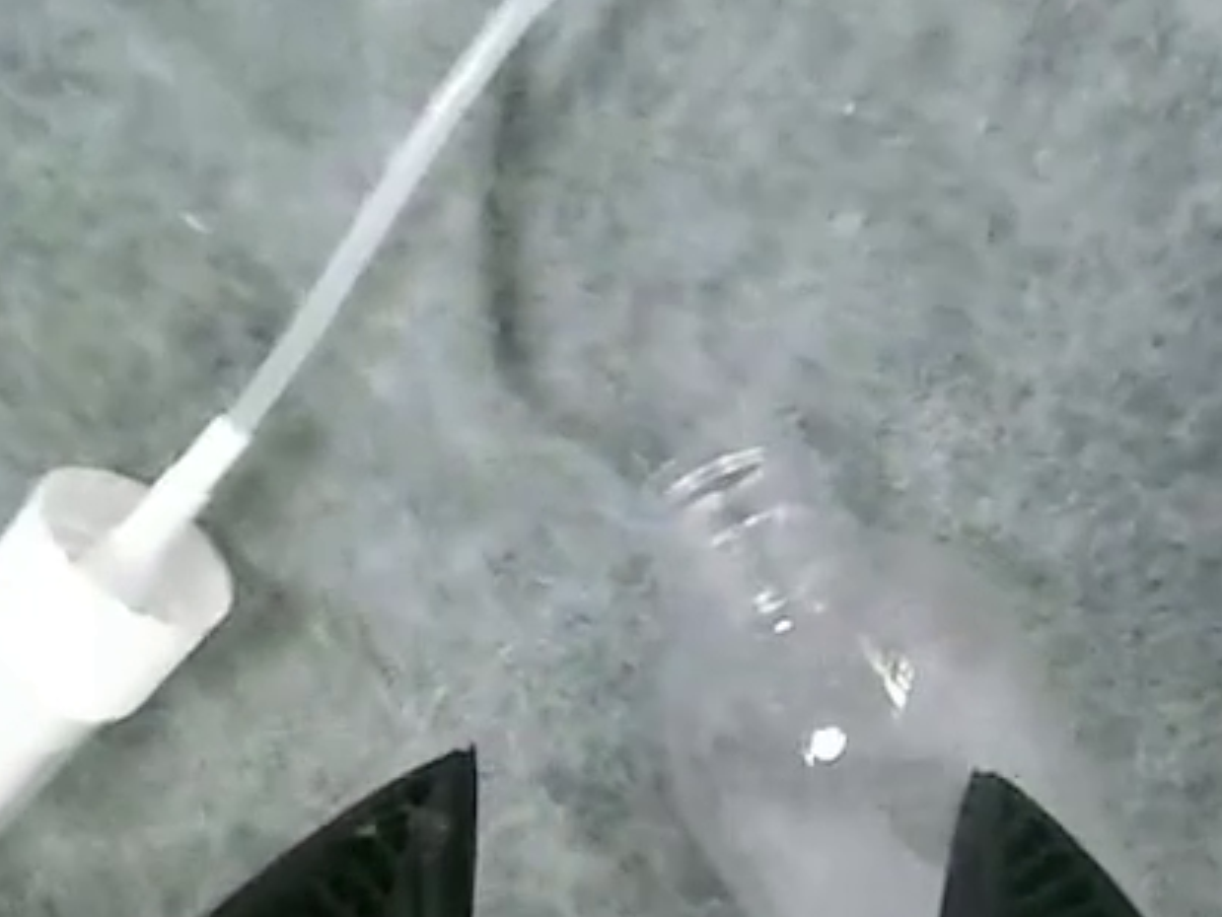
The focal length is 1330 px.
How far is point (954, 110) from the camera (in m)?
0.145
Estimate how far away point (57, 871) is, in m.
0.173
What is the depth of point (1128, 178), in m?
0.149
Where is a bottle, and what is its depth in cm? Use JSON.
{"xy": [847, 675], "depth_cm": 17.0}
